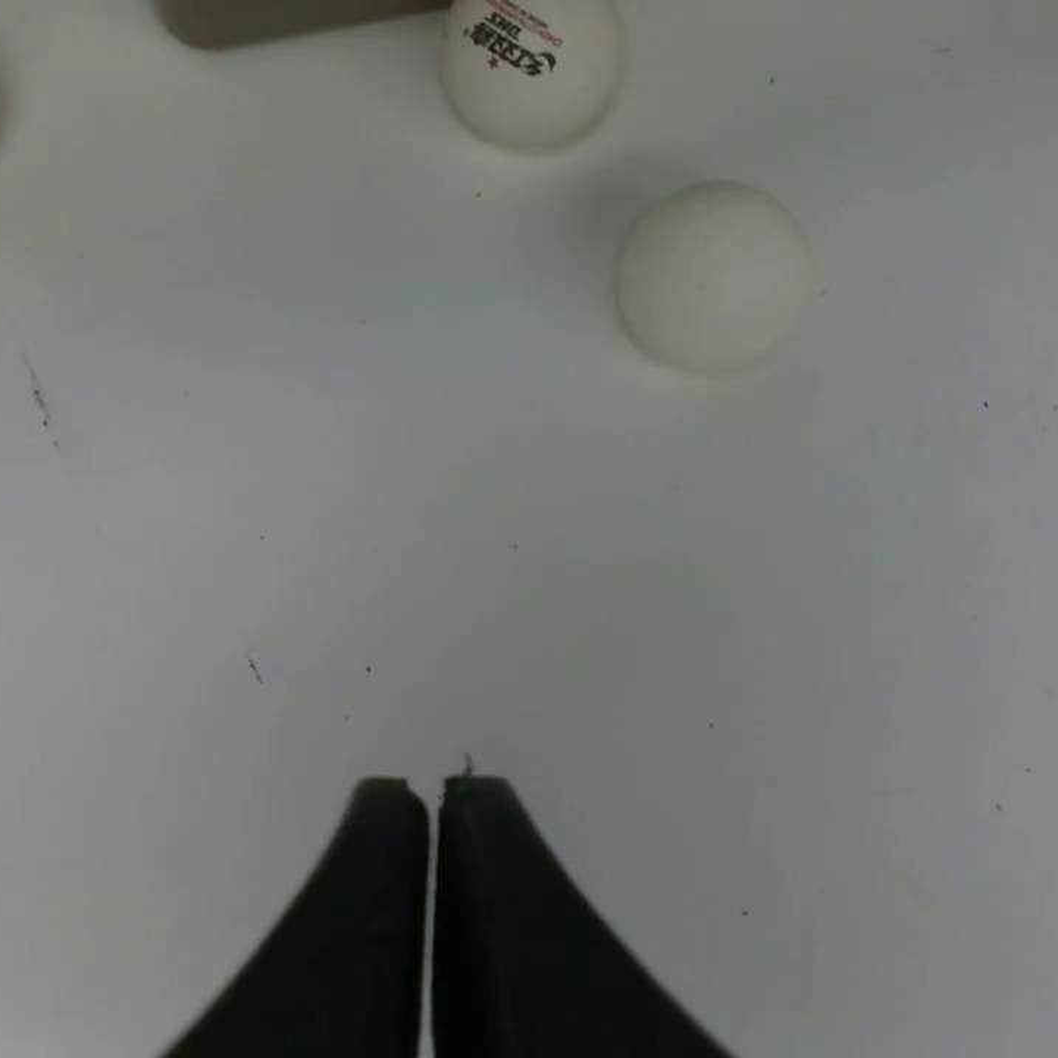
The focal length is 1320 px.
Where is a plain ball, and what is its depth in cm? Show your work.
Pixel: (710, 276)
Edge pixels: (678, 368), (745, 186)
Apparent size = √((745 − 678)² + (368 − 186)²) = 194 px
Actual size ≈ 4.0 cm
Depth = focal length × actual size / apparent size = 1320 × 4.0 / 194 = 27.2 cm
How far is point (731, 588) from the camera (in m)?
0.29
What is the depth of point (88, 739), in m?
0.26
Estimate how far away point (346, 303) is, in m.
0.29
